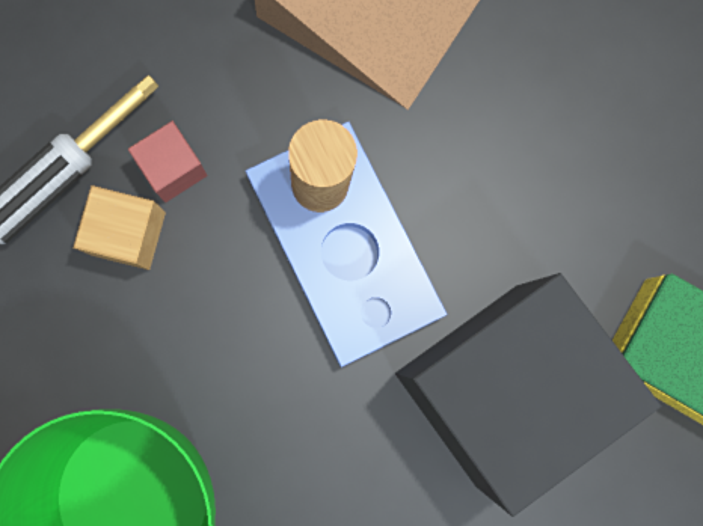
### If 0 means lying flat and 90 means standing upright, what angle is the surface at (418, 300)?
0 degrees

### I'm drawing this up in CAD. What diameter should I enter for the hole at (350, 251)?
0.03 m

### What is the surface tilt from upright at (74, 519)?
90 degrees

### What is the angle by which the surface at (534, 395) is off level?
0 degrees

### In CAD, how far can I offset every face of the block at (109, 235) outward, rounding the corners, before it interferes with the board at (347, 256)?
0.05 m

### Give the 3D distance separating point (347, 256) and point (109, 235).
0.13 m

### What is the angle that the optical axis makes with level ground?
82 degrees

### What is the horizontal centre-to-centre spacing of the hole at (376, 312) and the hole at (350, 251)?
0.04 m

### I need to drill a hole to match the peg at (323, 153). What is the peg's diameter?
0.03 m

